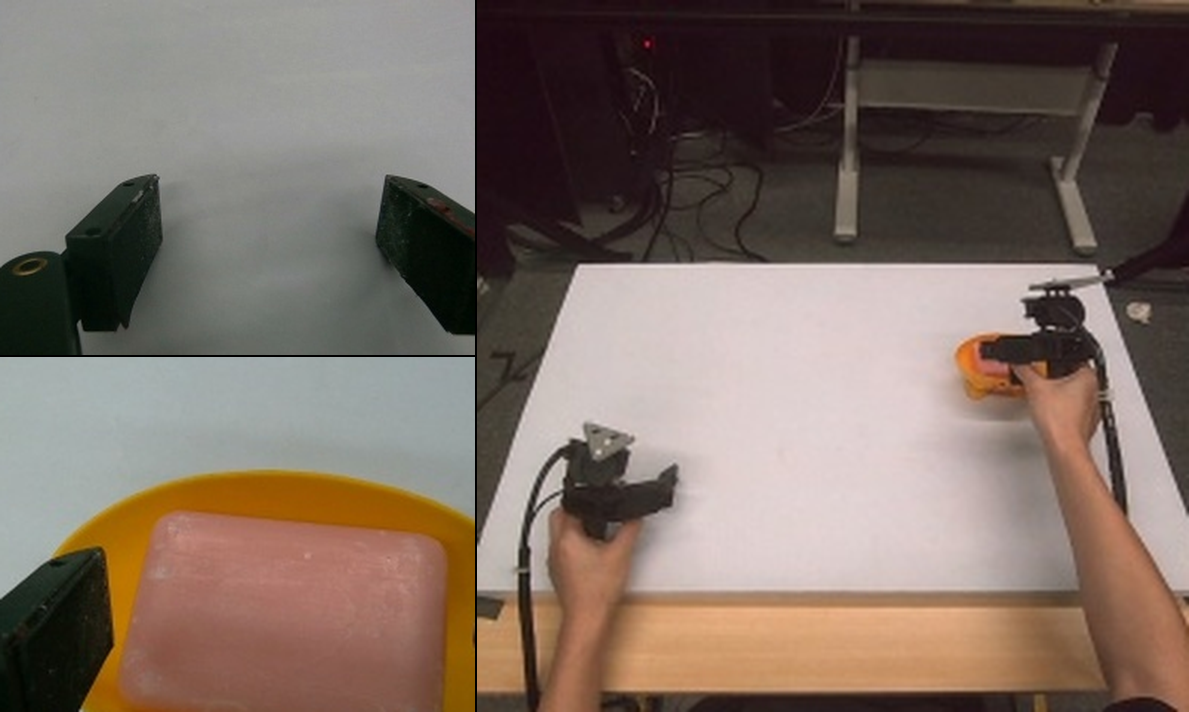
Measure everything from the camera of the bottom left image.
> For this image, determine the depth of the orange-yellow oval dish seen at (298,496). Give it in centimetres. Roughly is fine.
12 cm
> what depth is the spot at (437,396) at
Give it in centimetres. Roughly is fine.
19 cm
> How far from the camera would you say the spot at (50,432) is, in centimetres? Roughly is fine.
22 cm
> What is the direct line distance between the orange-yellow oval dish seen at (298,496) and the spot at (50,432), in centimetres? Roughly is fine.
14 cm
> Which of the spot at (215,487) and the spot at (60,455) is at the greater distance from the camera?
the spot at (60,455)
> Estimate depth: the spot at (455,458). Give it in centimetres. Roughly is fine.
18 cm
